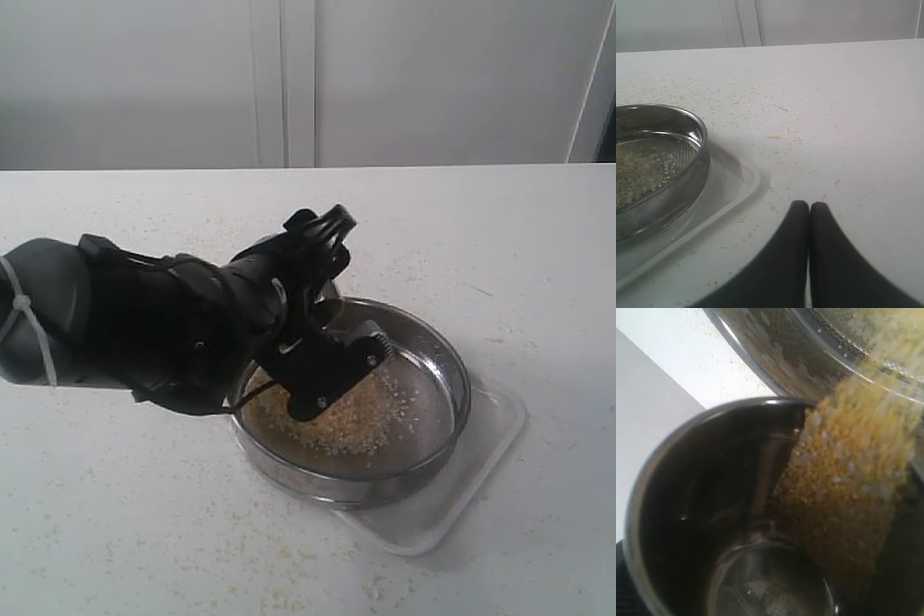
**Question:** How far is the fingertip position from the sieve near <691, 164>? Use cm. Answer in a sentence.
**Answer:** The gap from the gripper tips to the sieve near <691, 164> is around 21.3 cm.

**Question:** How far apart sideways are the gripper tips and the tray near <727, 192>, and in what direction? Use cm. Answer in a sentence.
**Answer:** Seen from the wrist camera, the tray near <727, 192> is offset from the fingertips by 8.4 cm left.

**Question:** What's the forward offset of the tray near <727, 192> from the fingertips along the tool axis? Use cm. Answer in a sentence.
**Answer:** In the gripper's forward direction, the gap from the tips to the tray near <727, 192> measures 19.5 cm.

